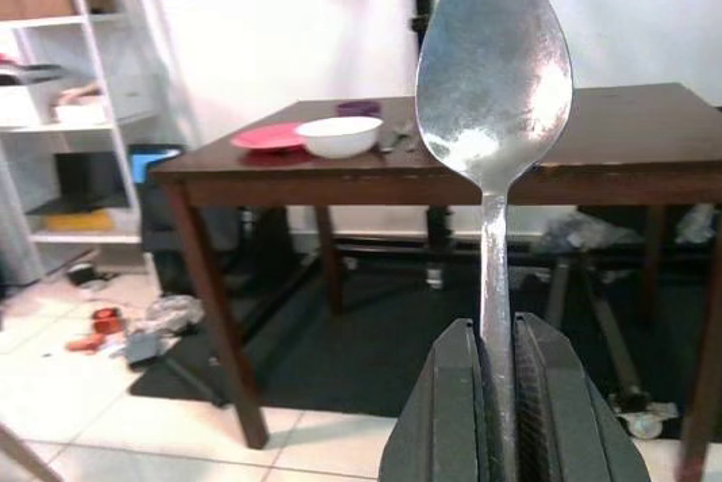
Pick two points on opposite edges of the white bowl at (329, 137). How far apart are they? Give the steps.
Physical size ≈ 12.0 cm
Opposite edges: (303, 137), (376, 137)
Size in pixels = 376 - 303 = 73 px
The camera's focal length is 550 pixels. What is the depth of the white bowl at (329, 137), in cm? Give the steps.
Depth = focal length · physical size / size in pixels = 550 · 12.0 / 73 = 90.4 cm
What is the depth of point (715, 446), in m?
1.088
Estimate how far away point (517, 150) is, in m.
0.132
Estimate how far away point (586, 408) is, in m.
0.077
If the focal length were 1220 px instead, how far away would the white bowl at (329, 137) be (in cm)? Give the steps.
Depth = focal length · physical size / size in pixels = 1220 · 12.0 / 73 = 200.5 cm
